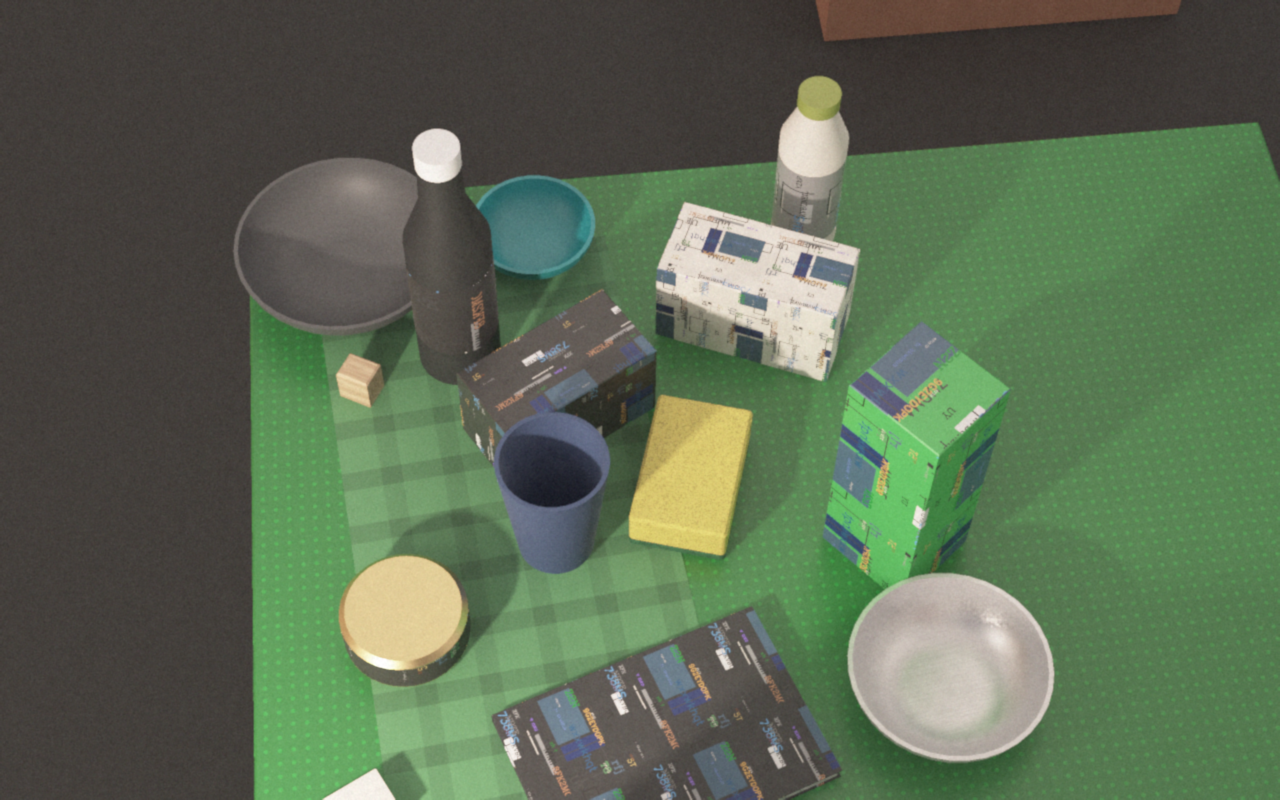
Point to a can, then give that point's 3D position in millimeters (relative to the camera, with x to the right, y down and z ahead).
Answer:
[405, 620], at (-153, 144, 1321)

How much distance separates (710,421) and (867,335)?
0.16 meters

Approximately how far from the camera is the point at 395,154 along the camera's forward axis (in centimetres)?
246.4

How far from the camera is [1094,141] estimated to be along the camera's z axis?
159.2cm

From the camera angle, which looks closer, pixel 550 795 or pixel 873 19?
pixel 550 795

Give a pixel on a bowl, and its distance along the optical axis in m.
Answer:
(950,667), 1.340 m

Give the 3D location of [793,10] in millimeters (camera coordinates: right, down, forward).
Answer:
(198, -501, 2599)

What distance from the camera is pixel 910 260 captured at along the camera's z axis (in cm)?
152.8

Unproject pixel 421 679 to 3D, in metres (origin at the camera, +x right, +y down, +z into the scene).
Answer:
(-0.143, 0.183, 1.324)

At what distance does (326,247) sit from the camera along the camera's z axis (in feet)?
5.00

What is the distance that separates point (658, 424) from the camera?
4.610 feet

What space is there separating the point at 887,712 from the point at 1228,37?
1545 millimetres

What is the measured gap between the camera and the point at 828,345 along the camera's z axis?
1.43 m

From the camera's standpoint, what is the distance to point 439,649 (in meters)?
1.31

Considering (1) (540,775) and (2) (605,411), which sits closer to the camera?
(1) (540,775)

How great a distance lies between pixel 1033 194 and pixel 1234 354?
199mm

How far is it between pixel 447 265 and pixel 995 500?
0.42m

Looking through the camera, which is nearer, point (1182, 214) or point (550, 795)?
point (550, 795)

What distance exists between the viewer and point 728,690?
1.32 m
